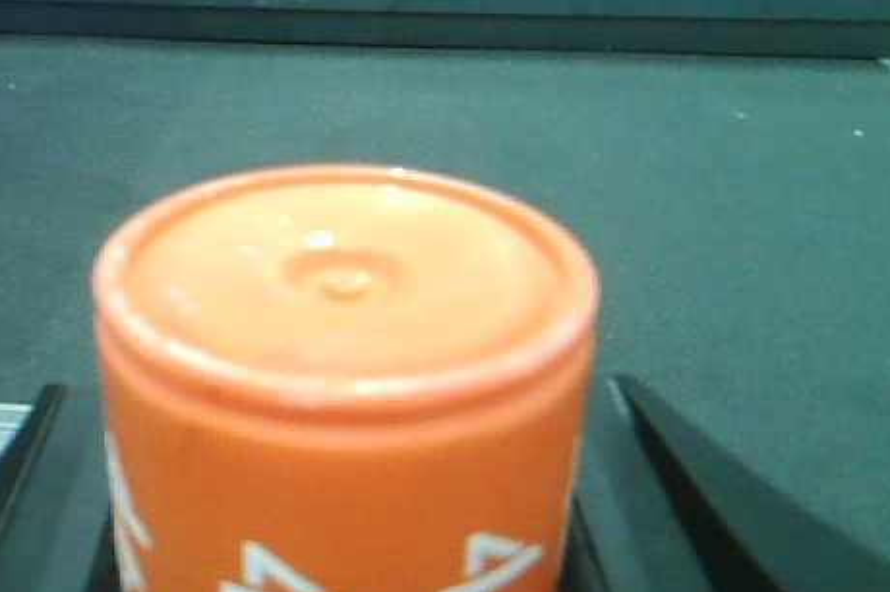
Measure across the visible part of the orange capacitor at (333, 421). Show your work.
Physical span ≈ 3.8 cm
Opposite edges: (107, 421), (581, 421)
Span in the image = 581 - 107 = 474 px
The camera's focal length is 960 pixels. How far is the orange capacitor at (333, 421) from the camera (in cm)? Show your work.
Distance = focal length · physical span / span in the image = 960 · 3.8 / 474 = 7.7 cm
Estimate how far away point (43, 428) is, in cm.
9.8
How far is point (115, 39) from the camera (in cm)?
108.8
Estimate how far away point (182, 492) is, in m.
0.07
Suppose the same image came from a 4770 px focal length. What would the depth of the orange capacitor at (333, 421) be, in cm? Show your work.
Distance = focal length · physical span / span in the image = 4770 · 3.8 / 474 = 38.2 cm
